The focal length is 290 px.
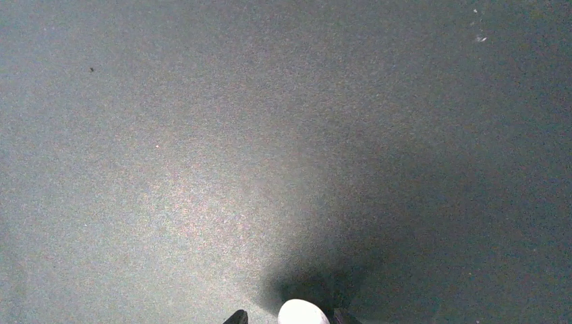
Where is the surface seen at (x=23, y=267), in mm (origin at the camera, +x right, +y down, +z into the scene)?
(-134, 54, 149)

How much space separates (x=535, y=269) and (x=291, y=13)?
0.414 feet

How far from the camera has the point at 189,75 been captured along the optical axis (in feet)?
0.41

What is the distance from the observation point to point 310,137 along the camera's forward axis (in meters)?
0.11

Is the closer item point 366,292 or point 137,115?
point 366,292

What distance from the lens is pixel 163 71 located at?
128 millimetres

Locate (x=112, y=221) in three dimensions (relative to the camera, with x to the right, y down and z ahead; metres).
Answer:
(-0.080, 0.028, 0.136)

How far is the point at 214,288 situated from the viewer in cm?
12.4

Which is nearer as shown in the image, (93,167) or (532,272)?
(532,272)

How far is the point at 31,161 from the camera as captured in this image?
0.15 meters

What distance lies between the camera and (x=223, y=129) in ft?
0.40

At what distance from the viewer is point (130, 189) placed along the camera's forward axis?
13.3cm

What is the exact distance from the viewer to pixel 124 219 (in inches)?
5.29

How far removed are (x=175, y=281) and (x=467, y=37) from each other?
0.491ft

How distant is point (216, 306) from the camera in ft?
0.41

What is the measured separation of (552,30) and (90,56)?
0.606ft

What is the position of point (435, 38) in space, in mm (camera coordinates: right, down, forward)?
(54, -44, 103)

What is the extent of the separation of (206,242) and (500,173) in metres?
0.11

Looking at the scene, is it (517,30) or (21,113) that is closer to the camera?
(517,30)

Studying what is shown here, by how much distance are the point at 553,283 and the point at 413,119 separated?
70 millimetres

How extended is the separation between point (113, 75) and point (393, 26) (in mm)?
123
